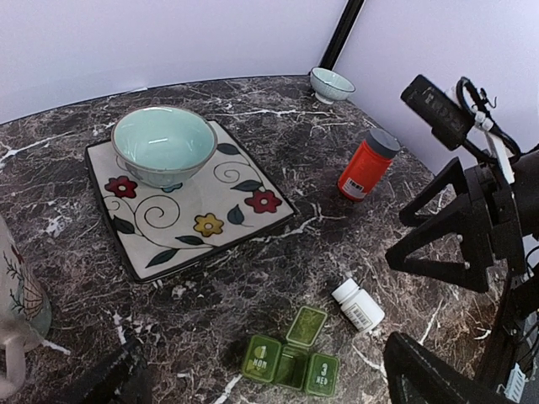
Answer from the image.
Facing the lens head-on, would the white bottle at 356,302 be off to your right or left? Answer: Left
Turned upside down by a half turn, would the image show the white bottle at 356,302 in its left half? Answer: Yes
